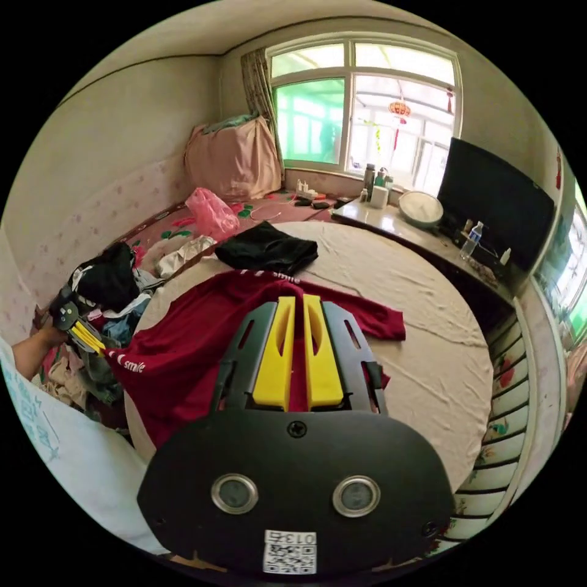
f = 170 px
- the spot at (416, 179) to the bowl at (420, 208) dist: 3174 millimeters.
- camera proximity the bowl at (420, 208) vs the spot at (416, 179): The bowl at (420, 208).
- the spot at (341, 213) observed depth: 888 millimeters.
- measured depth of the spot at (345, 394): 60 millimeters.
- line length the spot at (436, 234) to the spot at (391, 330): 900 millimeters.
